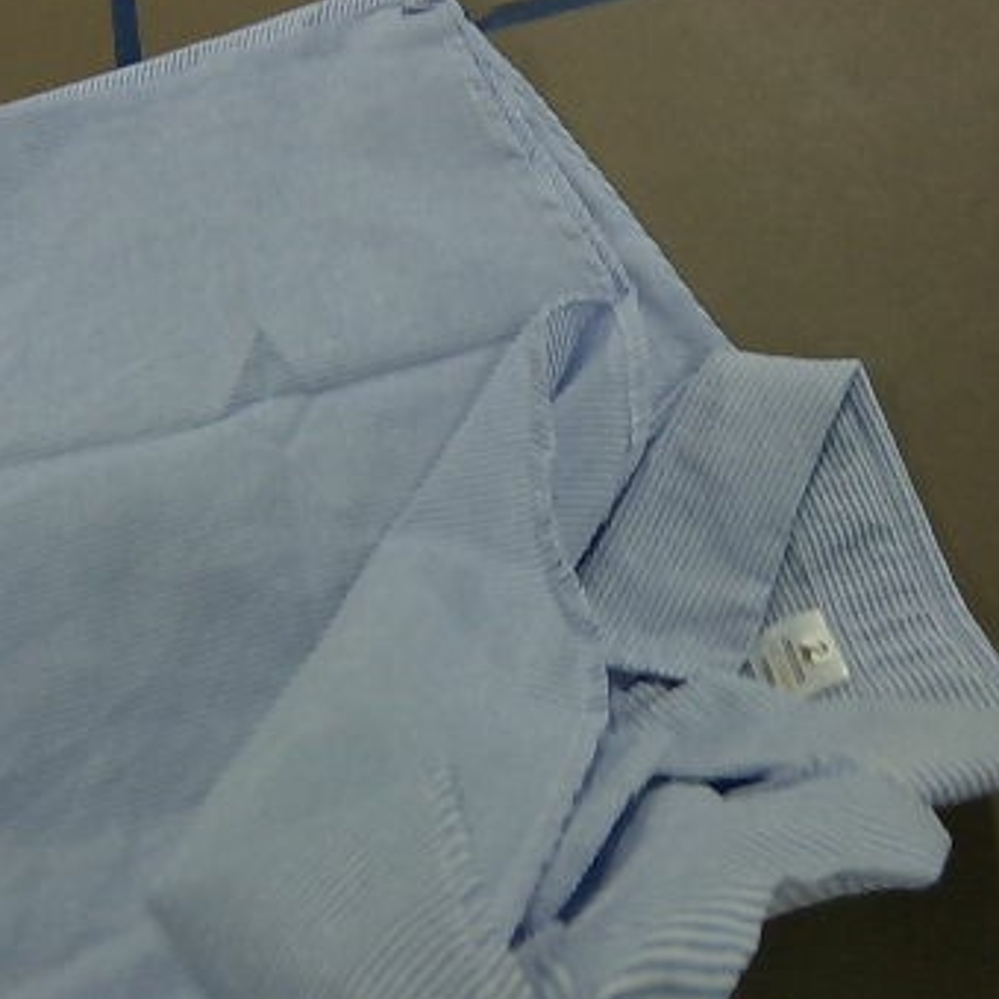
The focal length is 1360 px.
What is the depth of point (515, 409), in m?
0.409
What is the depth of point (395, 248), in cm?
45.1
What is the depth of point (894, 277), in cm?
42.2
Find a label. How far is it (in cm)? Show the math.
Pixel: (800, 659)
Edges: (761, 672), (835, 643)
Size in the image = √((835 - 761)² + (672 - 643)²) = 79 px
Real size ≈ 2.2 cm
Distance = focal length × real size / size in the image = 1360 × 2.2 / 79 = 37.9 cm
